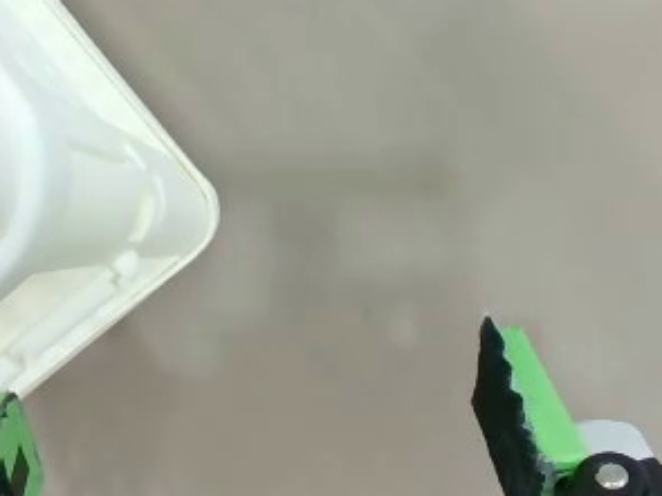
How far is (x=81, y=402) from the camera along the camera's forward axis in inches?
9.71

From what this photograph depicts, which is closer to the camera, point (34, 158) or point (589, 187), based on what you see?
point (34, 158)

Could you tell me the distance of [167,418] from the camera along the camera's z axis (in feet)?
0.810

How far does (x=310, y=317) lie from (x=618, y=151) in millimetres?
110

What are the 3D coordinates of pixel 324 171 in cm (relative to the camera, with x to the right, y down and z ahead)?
(-0.2, -2.3, 24.7)

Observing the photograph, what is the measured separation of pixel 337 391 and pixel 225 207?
0.216 ft

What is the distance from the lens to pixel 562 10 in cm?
24.7

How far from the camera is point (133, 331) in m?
0.247

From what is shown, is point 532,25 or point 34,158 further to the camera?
point 532,25

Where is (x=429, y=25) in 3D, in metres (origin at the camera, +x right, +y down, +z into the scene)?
(0.032, -0.068, 0.247)

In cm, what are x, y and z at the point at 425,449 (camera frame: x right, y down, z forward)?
(3.0, 6.3, 24.8)

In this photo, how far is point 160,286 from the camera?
245 millimetres

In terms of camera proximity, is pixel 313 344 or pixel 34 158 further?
pixel 313 344

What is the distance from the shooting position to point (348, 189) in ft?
0.811

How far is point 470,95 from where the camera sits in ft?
0.811

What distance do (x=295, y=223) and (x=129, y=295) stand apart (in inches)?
2.15

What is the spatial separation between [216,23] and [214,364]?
10.6 cm

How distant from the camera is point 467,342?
24.7cm

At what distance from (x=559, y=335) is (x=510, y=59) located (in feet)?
0.284

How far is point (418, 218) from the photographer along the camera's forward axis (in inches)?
9.73

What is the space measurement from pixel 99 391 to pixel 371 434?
86 millimetres
